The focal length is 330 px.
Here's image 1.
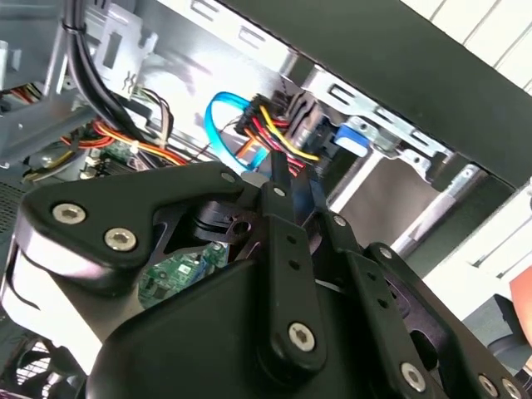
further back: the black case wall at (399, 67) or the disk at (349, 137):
the disk
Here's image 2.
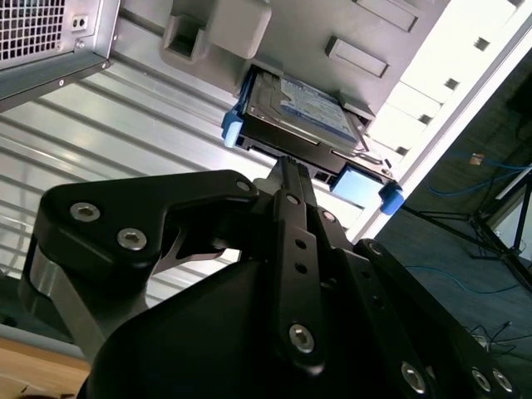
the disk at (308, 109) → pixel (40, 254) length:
8 in
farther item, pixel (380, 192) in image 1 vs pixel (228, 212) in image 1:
pixel (380, 192) in image 1
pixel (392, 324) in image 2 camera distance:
3 in
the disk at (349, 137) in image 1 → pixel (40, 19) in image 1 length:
10 in
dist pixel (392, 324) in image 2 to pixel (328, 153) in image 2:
5 in
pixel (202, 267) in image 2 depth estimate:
18 in
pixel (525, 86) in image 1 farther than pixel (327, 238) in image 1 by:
8 in
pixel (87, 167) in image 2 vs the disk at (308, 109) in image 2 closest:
the disk at (308, 109) in image 2
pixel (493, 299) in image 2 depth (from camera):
63 in
